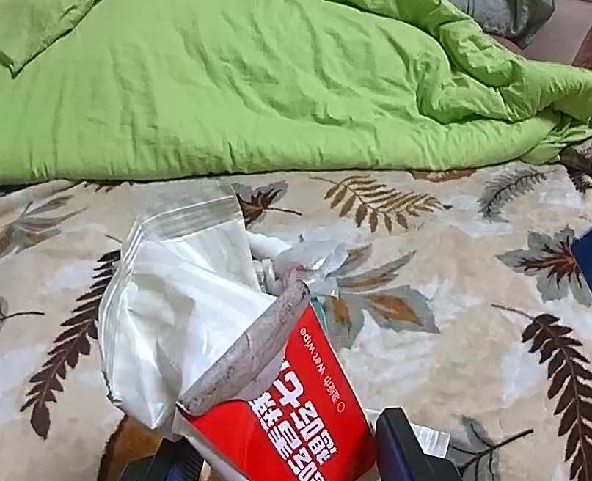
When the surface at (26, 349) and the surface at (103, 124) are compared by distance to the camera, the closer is the surface at (26, 349).
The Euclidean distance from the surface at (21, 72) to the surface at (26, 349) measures 46.4 cm.
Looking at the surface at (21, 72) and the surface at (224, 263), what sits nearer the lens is the surface at (224, 263).
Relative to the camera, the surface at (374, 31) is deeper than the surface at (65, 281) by 34.4 cm.
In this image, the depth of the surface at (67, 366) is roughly 28.8 cm.
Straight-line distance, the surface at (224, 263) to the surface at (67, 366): 24.4 cm.
